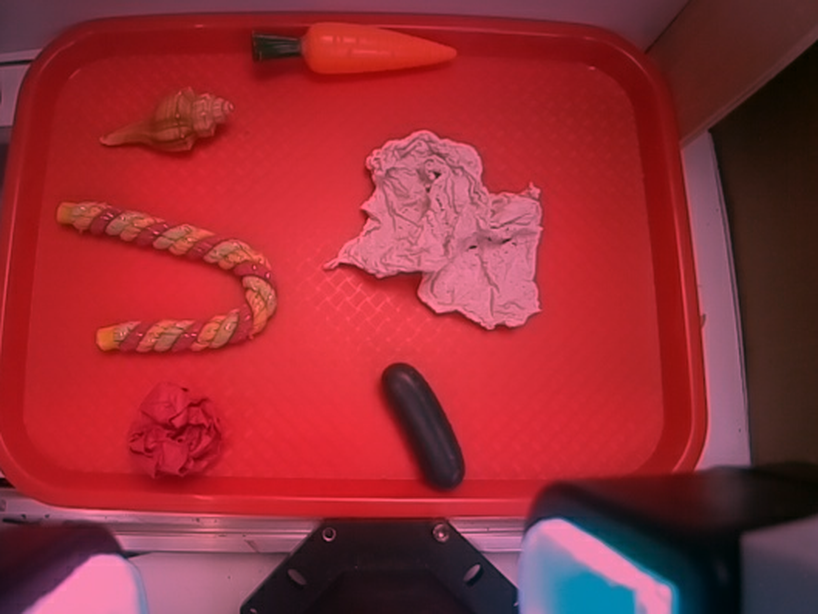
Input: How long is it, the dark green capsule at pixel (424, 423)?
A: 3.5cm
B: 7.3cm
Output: B
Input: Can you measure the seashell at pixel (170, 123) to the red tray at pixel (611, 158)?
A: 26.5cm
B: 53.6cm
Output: A
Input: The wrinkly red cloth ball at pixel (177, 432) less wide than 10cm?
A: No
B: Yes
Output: B
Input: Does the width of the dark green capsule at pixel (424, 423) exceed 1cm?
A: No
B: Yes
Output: B
